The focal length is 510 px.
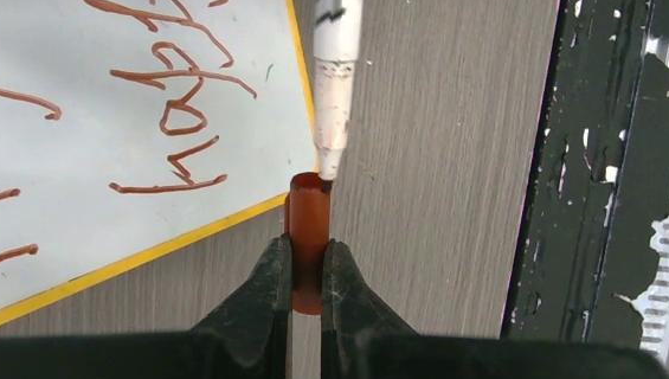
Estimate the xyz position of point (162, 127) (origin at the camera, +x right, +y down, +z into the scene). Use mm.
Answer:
(-87, -31, 254)

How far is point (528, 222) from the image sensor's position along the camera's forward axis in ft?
1.261

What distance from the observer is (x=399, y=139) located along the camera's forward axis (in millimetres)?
369

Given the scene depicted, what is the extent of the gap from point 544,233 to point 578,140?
0.072 m

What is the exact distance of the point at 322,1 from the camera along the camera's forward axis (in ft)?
0.336

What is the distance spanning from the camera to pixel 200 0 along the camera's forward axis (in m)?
0.273

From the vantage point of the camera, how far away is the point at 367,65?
0.360 metres

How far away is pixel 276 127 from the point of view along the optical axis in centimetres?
31.5

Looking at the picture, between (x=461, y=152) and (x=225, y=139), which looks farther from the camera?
(x=461, y=152)

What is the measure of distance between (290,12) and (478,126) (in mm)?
155

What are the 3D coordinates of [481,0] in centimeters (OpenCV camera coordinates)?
(10.2, -13.2, 36.0)

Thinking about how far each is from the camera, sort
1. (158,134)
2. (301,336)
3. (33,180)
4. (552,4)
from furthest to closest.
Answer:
(552,4) → (158,134) → (33,180) → (301,336)

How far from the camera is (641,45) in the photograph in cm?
37.2

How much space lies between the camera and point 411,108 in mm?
366

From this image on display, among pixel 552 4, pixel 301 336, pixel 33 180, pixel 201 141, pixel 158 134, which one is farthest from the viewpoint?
pixel 552 4

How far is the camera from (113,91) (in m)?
0.235

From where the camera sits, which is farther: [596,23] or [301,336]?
[596,23]

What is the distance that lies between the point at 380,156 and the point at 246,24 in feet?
0.435

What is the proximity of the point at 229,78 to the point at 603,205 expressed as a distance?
286 mm

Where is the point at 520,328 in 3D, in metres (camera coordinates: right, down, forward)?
(0.141, 0.106, 0.394)

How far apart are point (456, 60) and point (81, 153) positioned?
0.838ft

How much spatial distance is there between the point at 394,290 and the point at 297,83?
0.551ft

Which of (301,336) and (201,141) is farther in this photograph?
(201,141)
